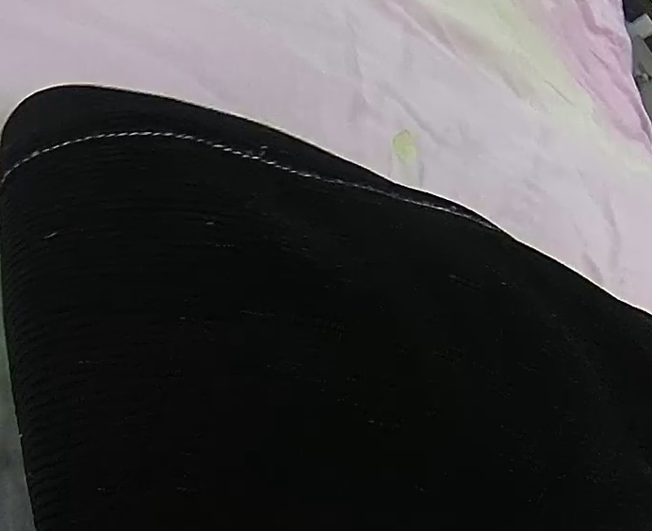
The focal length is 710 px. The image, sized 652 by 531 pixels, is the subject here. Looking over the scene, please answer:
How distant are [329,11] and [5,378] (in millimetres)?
298

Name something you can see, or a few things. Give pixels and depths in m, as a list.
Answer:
- black pants (340, 370): 0.161 m

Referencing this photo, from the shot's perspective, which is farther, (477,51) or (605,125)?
(605,125)

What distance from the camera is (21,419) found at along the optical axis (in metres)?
0.13

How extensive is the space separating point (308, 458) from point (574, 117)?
61.6cm

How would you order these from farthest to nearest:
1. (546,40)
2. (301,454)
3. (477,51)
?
1. (546,40)
2. (477,51)
3. (301,454)

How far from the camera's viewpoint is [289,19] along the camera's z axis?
0.35 meters

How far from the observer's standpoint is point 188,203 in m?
0.16

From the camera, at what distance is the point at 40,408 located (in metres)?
0.13

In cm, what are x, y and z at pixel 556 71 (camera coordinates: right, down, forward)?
(25.1, -21.6, 70.7)

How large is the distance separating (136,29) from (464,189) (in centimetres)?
20.8

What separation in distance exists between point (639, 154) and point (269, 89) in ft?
2.29

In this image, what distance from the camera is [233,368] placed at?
148 mm

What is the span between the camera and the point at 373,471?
0.514 feet

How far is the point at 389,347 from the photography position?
170 mm

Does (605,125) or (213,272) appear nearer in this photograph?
(213,272)

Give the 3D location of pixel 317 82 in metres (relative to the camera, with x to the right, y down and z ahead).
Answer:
(-0.002, -0.090, 0.336)

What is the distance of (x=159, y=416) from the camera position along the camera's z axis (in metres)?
0.14
